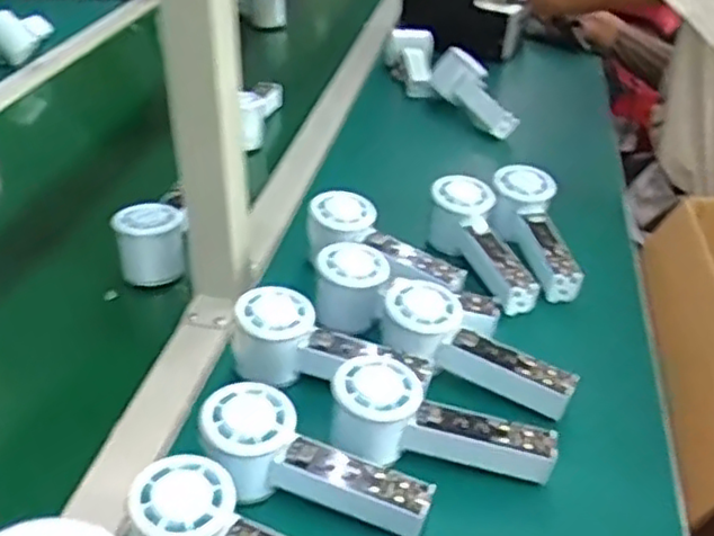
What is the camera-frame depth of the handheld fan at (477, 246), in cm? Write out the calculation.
Edges: (444, 175), (512, 316)
Actual size parallel to the image plane ≈ 14.7 cm
Size in pixels = √((512 - 444)² + (316 - 175)²) = 157 px
Focal length ≈ 760 px
Distance = focal length · actual size / size in pixels = 760 · 14.7 / 157 = 71.2 cm
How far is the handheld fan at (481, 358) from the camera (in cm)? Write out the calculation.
Edges: (378, 301), (575, 389)
Actual size parallel to the image plane ≈ 16.5 cm
Size in pixels = √((575 - 378)² + (389 - 301)²) = 216 px
Distance = focal length · actual size / size in pixels = 760 · 16.5 / 216 = 58.1 cm
